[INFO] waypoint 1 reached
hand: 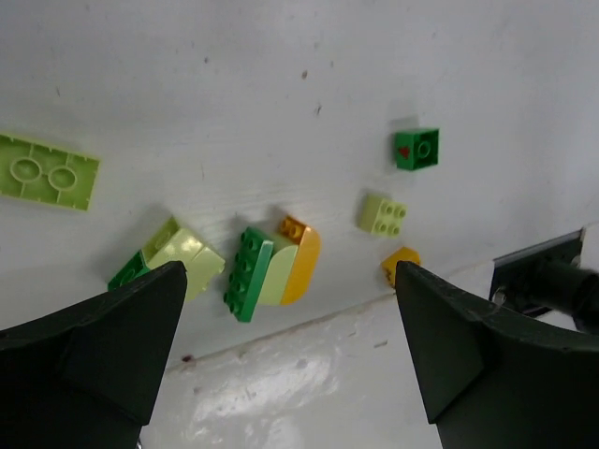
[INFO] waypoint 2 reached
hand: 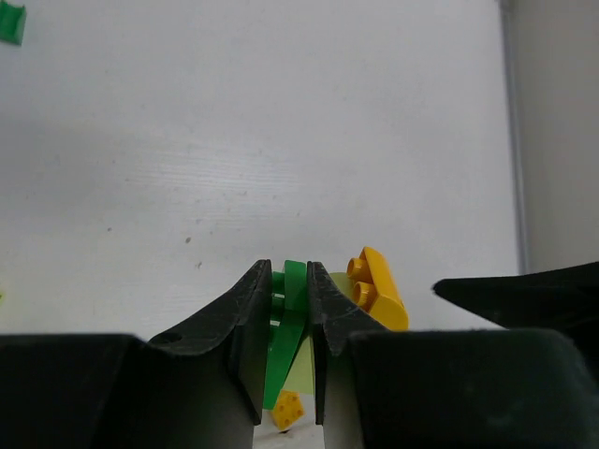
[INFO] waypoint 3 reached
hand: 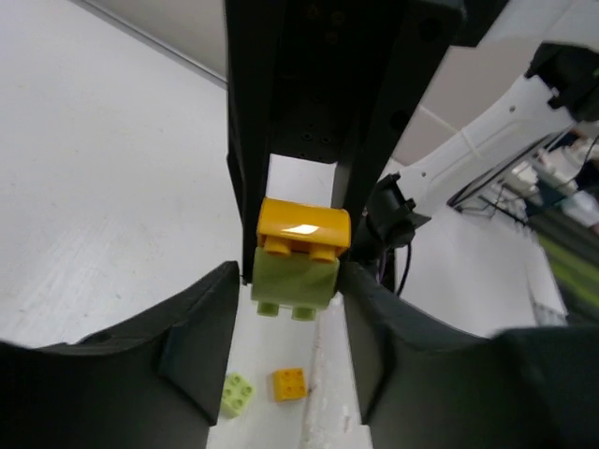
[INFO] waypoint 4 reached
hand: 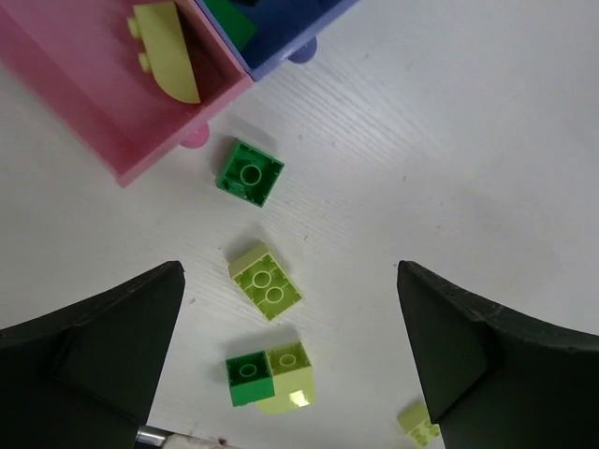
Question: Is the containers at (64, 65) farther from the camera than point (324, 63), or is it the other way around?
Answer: point (324, 63)

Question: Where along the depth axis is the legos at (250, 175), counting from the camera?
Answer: 23.0 cm

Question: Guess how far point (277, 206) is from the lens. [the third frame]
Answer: 13.0 cm

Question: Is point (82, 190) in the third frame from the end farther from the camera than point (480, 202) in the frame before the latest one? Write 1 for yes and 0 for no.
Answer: 0

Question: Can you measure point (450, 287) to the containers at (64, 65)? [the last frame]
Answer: 21.9 cm

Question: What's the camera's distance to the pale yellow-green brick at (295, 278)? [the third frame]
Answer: 13.9 cm

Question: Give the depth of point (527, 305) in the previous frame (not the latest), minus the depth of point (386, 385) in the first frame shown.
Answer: 36.1 cm

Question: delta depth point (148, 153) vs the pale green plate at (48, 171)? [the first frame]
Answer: 3.9 cm

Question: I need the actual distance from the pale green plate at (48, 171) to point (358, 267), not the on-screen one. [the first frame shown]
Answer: 24.8 cm

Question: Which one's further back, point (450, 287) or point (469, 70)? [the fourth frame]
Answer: point (469, 70)

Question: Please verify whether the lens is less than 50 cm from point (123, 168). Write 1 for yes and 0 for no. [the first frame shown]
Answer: 1

